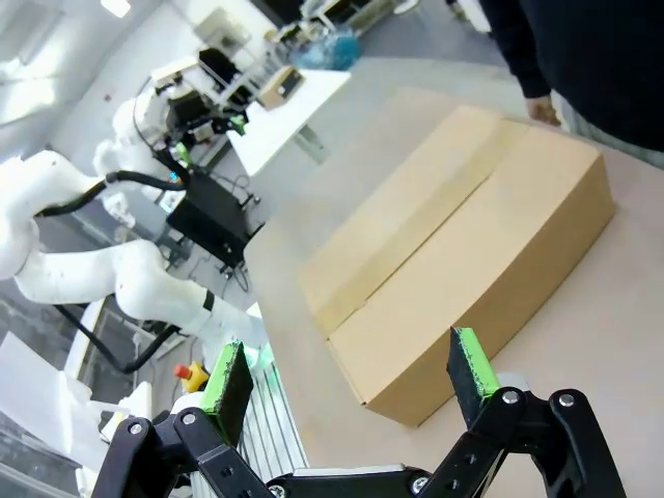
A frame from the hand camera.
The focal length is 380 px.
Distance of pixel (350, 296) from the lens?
The depth is 44.7 cm.

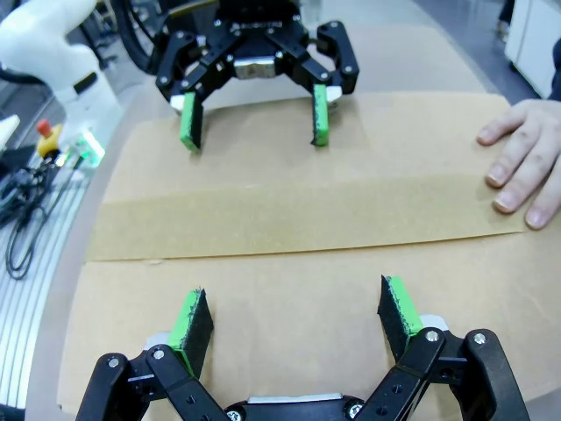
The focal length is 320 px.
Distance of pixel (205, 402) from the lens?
The depth is 7.2 cm.

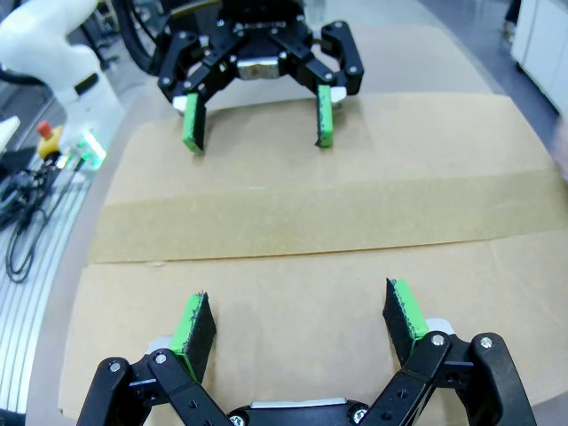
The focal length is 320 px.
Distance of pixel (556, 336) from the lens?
The depth is 11.3 cm.

